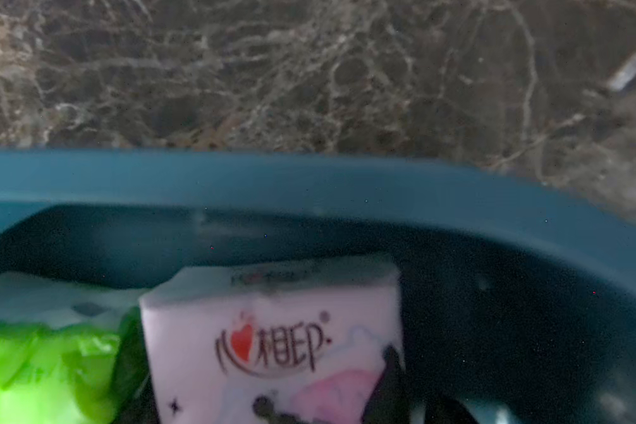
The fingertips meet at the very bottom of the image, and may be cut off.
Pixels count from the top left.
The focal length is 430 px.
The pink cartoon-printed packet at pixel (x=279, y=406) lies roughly 27mm from the fingertips.
